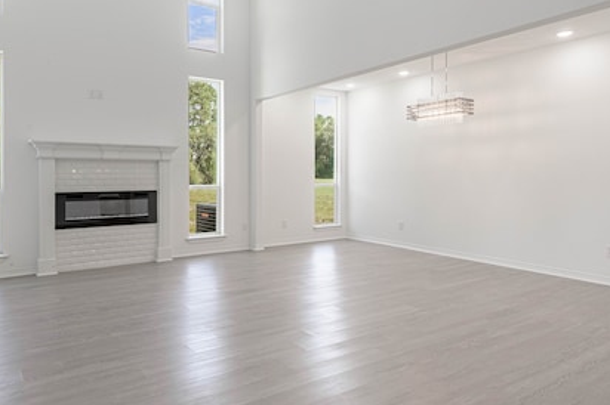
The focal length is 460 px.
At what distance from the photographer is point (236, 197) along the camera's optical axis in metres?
7.26

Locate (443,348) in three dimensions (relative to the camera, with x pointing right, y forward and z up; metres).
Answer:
(0.93, 3.26, -0.99)

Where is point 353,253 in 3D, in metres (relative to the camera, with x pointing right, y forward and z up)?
(0.70, 7.04, -0.76)

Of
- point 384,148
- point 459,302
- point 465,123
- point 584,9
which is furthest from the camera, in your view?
point 384,148

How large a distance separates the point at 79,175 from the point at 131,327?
2.97 m

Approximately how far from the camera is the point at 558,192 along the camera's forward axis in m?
5.69

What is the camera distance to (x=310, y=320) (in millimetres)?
3818

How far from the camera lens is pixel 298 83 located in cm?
639

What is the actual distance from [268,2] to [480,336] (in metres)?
5.65

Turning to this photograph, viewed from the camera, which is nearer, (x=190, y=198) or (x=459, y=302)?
(x=459, y=302)

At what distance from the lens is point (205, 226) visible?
281 inches

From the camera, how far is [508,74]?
6.14 meters

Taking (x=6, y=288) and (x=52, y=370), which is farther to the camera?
(x=6, y=288)

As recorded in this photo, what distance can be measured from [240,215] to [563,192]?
4.41 m

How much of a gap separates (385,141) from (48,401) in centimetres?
650

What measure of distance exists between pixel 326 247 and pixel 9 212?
4578mm

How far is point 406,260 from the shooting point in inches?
255

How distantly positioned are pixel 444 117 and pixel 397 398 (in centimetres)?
394

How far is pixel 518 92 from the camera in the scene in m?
6.03

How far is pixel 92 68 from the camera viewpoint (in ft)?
19.1

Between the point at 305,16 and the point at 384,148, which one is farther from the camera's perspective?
the point at 384,148

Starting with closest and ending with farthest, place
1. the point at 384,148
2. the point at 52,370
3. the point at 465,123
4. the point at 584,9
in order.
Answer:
the point at 52,370 → the point at 584,9 → the point at 465,123 → the point at 384,148

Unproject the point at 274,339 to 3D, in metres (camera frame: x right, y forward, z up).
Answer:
(-0.23, 3.37, -0.98)
